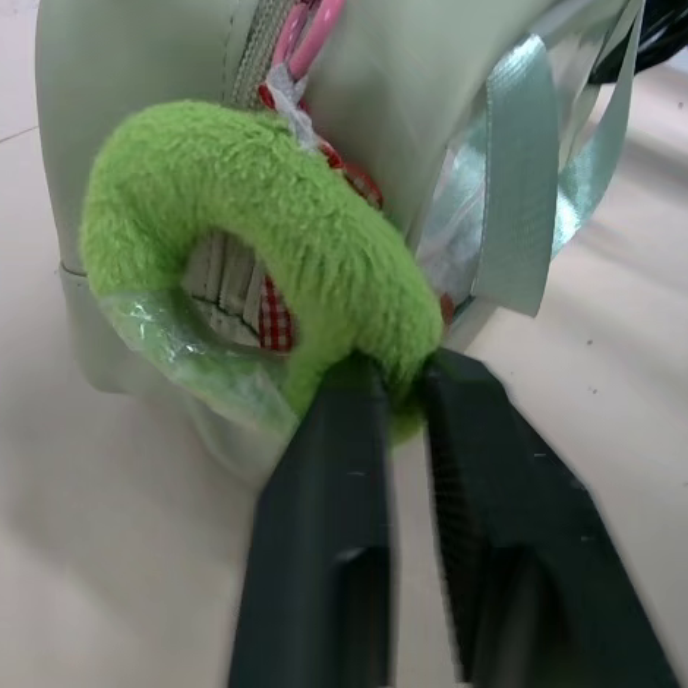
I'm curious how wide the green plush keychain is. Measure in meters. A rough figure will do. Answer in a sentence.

I'd put it at 0.07 metres.

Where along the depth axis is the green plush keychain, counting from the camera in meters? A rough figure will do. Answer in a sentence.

The depth is 0.09 metres.

